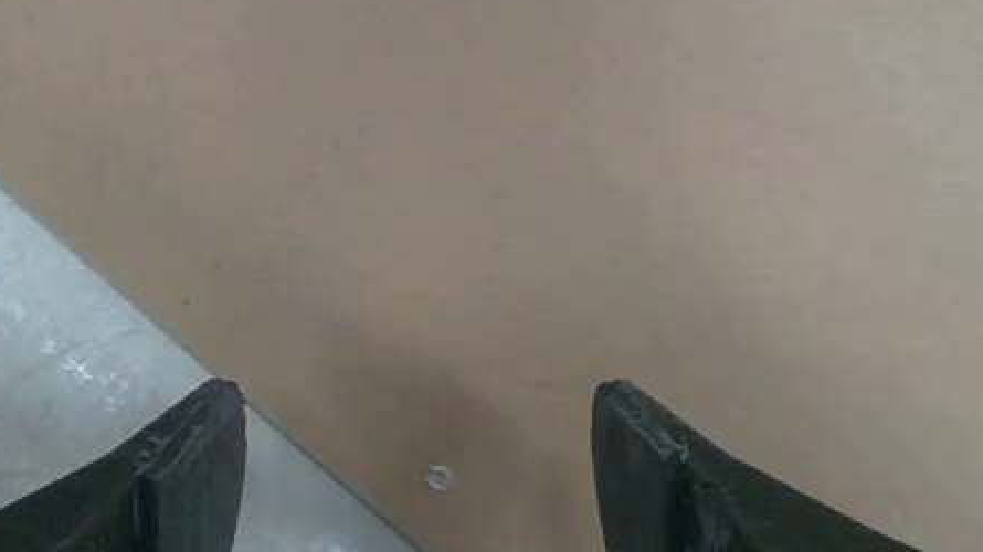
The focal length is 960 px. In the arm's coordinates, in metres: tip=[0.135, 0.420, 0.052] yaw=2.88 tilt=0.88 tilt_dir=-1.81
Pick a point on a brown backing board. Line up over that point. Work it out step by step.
Brown backing board: at (772, 87)
Going straight down, the gripper lands at: (424, 376)
Error right in the picture ~ 0.067 m
Error up in the picture ~ 0.056 m
Picture right, in the arm's axes = (cos(yaw), sin(yaw)) = (cos(2.88), sin(2.88)) = (-0.966, 0.259)
Picture up, in the arm's axes = (-sin(yaw), cos(yaw)) = (-0.259, -0.966)
Move = error right * picture right + error up * picture up = 0.067 * (-0.966, 0.259) + 0.056 * (-0.259, -0.966) = (-0.079, -0.037) m
New position = tip + move = (0.135, 0.420) + (-0.079, -0.037) = (0.056, 0.383) m
Length of the move = sqrt((-0.079)**2 + (-0.037)**2) = 0.087 m
Already lined up (within 0.02 m)? 0.087 >= 0.02, so no
